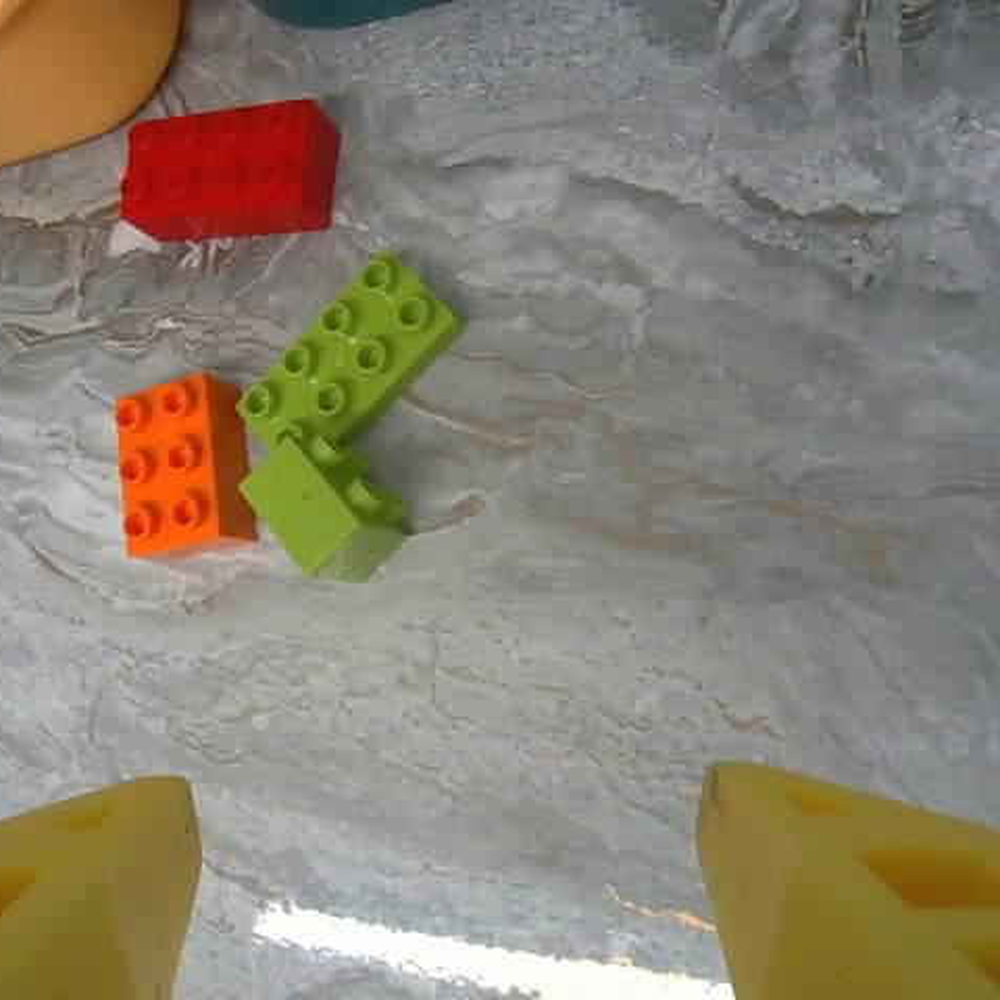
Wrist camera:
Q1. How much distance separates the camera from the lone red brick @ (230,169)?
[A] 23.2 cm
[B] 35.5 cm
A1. [A] 23.2 cm

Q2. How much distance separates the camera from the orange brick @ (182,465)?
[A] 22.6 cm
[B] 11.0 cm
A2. [A] 22.6 cm

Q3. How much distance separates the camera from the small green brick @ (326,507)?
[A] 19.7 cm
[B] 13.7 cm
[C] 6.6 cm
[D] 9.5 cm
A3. [A] 19.7 cm

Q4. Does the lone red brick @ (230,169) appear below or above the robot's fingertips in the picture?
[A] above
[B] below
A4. [A] above

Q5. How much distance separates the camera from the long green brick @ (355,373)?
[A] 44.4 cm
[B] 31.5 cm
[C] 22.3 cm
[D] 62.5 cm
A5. [C] 22.3 cm

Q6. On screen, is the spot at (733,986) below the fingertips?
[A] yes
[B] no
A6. [A] yes

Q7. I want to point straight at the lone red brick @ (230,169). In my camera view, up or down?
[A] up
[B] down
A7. [A] up

